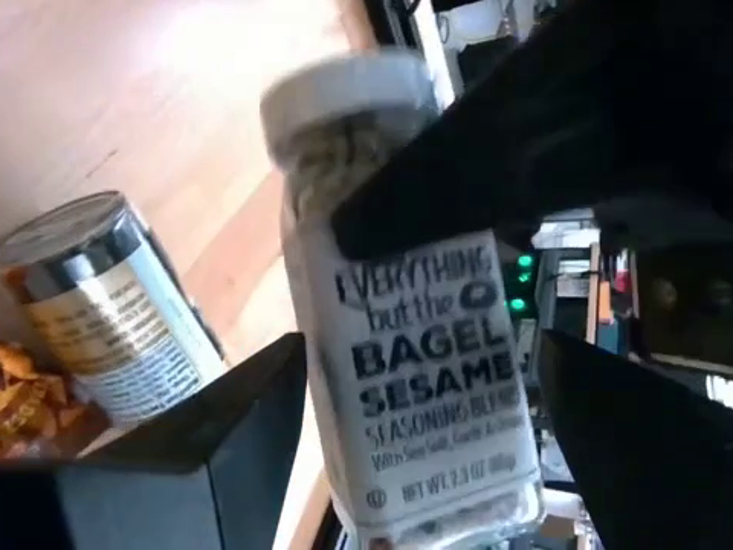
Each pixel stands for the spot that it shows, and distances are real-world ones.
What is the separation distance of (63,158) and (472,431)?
0.218 m

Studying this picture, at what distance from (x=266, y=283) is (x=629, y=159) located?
0.924 feet

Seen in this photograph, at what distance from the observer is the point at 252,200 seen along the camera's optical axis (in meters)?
0.339

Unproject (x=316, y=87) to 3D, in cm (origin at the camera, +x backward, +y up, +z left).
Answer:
(-10.9, 4.1, 1.1)

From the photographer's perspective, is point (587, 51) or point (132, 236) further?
point (132, 236)

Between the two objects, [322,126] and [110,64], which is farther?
[110,64]

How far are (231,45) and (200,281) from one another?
156 millimetres

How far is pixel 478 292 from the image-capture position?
10.6 centimetres

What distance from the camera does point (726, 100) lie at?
0.085 m

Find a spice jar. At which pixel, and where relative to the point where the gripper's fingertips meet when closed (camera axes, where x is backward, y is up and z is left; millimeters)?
(431, 352), offset (5, 2, -3)

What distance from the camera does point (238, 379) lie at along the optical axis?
0.081 metres

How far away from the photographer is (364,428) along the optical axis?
10.2 cm

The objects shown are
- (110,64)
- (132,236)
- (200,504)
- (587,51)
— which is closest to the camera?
(200,504)

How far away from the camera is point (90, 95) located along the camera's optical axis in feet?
0.777

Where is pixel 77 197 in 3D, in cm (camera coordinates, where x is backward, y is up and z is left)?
(-23.0, 3.6, 13.5)

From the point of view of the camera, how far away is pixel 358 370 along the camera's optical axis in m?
0.102

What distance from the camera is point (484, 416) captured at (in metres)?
0.106

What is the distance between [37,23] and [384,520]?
246 millimetres
